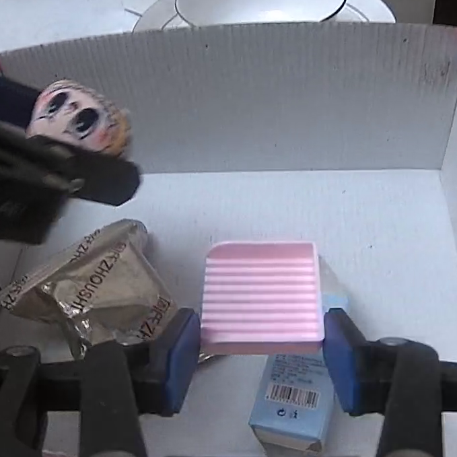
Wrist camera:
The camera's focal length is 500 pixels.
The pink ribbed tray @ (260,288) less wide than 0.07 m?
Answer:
Yes.
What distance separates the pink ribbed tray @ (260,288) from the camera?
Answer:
16.0 cm.
